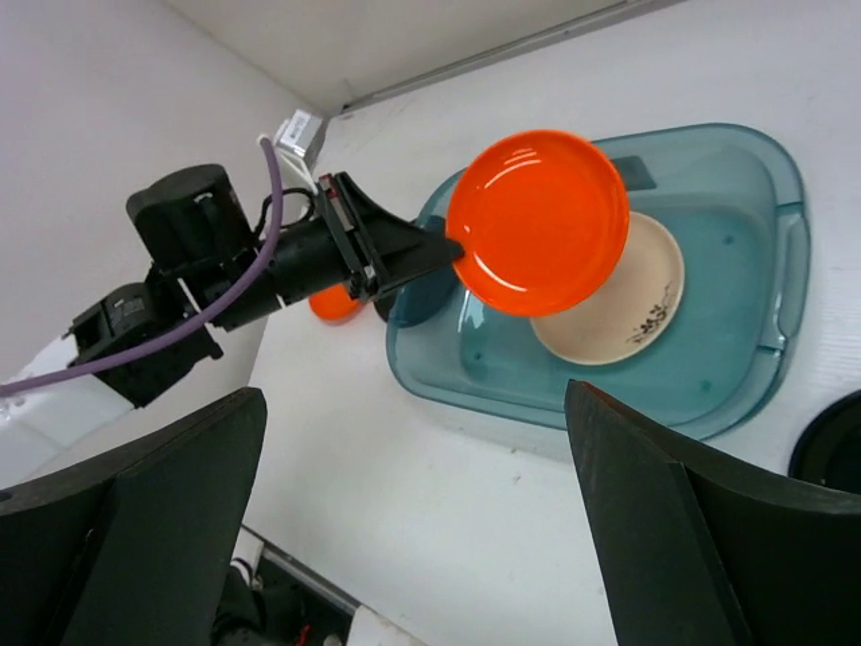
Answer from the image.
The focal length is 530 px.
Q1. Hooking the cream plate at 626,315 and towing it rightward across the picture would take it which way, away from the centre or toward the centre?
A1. away from the centre

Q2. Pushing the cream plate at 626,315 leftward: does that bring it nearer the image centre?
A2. yes

